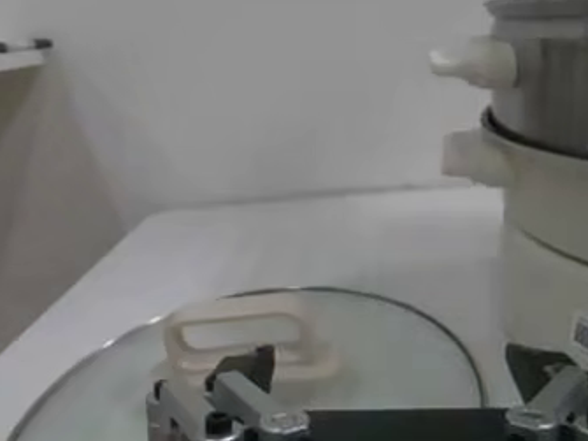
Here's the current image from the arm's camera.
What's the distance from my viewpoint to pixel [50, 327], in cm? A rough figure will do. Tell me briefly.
50 centimetres from the camera.
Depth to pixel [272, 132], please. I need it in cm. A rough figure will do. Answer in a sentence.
Its depth is about 71 centimetres.
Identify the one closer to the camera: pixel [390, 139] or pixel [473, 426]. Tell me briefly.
Pixel [473, 426], by the look of it.
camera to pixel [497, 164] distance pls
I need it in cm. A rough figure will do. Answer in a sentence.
The camera is 32 centimetres from pixel [497, 164].
